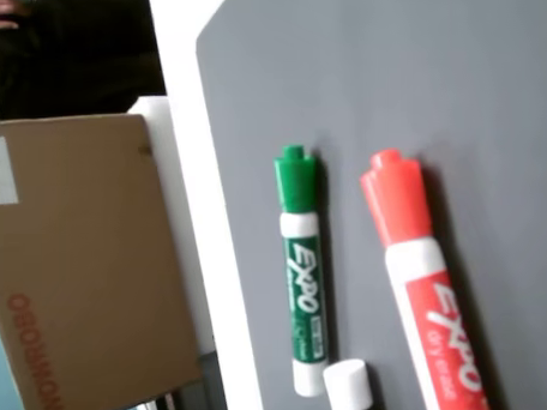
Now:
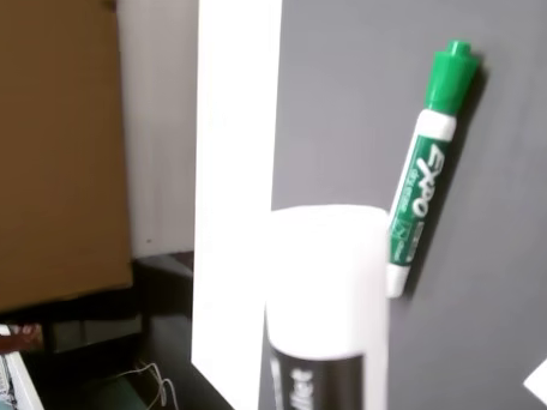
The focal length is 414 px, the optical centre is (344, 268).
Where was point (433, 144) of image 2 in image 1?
[295, 243]
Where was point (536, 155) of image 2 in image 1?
[374, 240]
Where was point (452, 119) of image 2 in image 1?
[311, 214]
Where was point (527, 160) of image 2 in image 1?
[369, 245]
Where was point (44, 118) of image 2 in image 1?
[108, 253]
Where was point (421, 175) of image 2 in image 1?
[295, 273]
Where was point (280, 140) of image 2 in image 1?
[235, 247]
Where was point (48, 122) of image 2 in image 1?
[111, 256]
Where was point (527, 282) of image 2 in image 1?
[406, 373]
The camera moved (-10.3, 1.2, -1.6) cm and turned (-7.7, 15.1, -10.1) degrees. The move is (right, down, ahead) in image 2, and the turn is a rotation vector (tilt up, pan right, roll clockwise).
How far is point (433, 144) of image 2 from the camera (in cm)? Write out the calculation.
Match in image 1: (295, 243)
Lens distortion: small
With the camera's turn undone = (295, 243) rotated by (7.7, -15.1, 10.1) degrees = (187, 163)
Parallax in x = 187 - 433 = -246 px
Pixels from centre = 187 - 344 = -157 px
Depth = (focal length · move right - pixels from centre · move ahead) / parallax = (414 · (-10.3) - (-157) · (-1.6)) / (-246) = (-4264.2 - 251.2) / (-246) = -4515.4 / (-246) = 18.4 cm
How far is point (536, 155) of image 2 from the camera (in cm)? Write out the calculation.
Match in image 1: (374, 240)
Lens distortion: small
With the camera's turn undone = (374, 240) rotated by (7.7, -15.1, 10.1) degrees = (274, 178)
Parallax in x = 274 - 536 = -262 px
Pixels from centre = 274 - 344 = -70 px
Depth = (focal length · move right - pixels from centre · move ahead) / parallax = (414 · (-10.3) - (-70) · (-1.6)) / (-262) = (-4264.2 - 112) / (-262) = -4376.2 / (-262) = 16.7 cm
